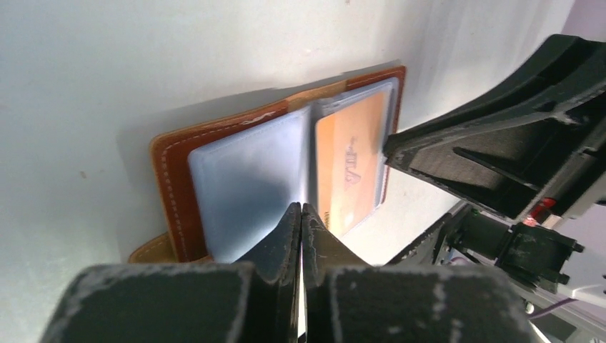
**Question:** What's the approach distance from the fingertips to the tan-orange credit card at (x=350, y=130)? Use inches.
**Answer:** 1.6 in

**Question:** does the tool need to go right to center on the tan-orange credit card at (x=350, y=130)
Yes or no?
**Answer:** yes

